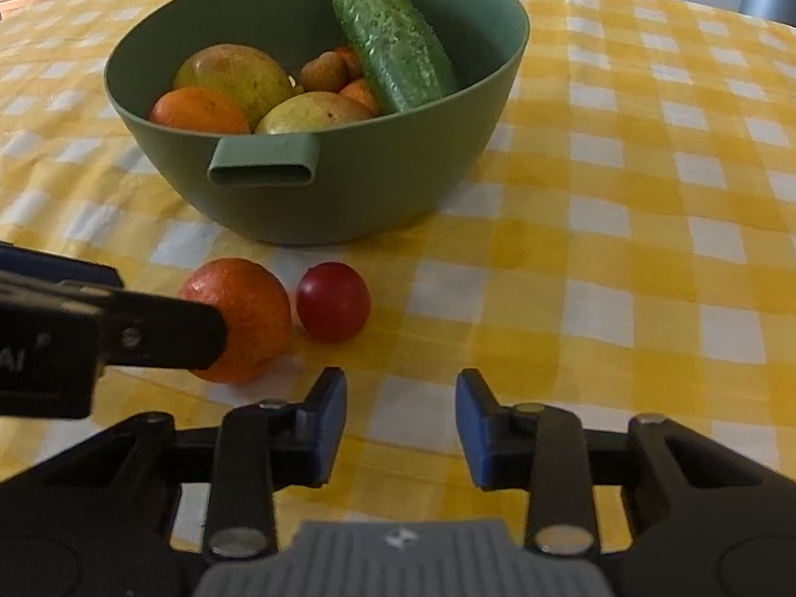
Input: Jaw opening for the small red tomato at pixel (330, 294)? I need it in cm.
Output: 2.8 cm
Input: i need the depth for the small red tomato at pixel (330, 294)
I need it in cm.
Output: 20.1 cm
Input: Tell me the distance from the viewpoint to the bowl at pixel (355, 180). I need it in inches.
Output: 7.5 in
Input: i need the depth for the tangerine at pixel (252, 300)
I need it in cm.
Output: 18.2 cm
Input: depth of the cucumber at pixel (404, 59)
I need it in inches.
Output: 8.8 in
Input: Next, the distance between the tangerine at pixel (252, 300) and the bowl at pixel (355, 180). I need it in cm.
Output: 5.4 cm
